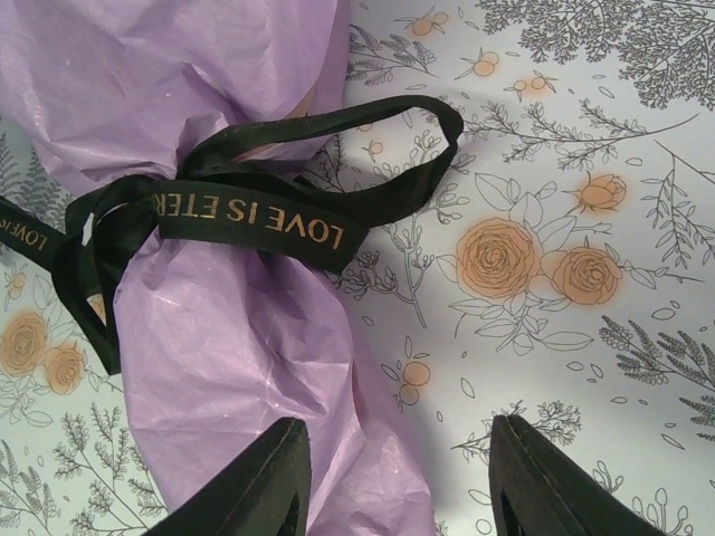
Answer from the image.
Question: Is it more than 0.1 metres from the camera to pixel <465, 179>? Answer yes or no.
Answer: Yes.

